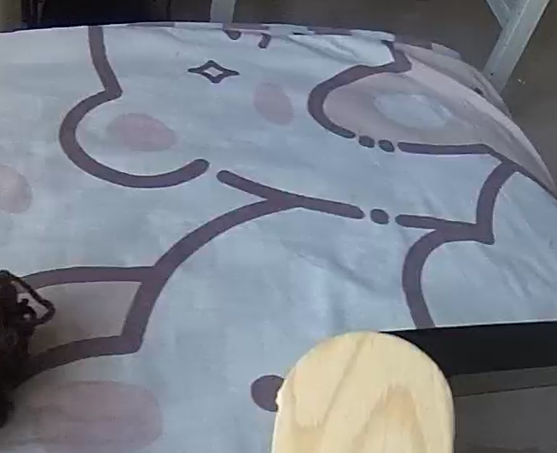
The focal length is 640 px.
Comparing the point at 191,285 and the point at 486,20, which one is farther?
the point at 486,20

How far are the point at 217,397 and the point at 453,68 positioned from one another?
15.50 inches

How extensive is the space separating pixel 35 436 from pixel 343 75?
14.33 inches

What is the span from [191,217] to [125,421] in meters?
0.14

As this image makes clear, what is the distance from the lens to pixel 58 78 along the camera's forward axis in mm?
453

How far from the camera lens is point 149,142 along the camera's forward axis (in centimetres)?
41.9

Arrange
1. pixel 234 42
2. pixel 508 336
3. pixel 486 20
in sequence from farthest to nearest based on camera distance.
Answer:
pixel 486 20
pixel 234 42
pixel 508 336

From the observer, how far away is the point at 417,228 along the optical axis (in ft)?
1.32

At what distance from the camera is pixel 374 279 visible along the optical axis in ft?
1.20

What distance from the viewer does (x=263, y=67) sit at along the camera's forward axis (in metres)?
0.50

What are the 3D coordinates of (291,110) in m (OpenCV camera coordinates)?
(0.008, -0.087, 0.468)

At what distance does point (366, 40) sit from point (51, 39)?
26.4cm

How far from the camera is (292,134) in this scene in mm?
447

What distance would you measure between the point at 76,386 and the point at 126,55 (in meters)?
0.28

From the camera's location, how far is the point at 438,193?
1.414 ft

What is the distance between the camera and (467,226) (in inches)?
16.28

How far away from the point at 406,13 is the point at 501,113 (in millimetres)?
545

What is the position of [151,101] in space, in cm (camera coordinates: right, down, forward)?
(-9.2, -9.3, 45.1)

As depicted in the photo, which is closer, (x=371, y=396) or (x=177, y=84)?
(x=371, y=396)

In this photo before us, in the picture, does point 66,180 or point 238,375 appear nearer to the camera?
point 238,375

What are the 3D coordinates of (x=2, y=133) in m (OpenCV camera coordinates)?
(-0.190, -0.071, 0.409)

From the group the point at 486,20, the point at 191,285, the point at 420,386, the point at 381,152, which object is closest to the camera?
the point at 420,386

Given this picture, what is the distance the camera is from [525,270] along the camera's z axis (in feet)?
1.29
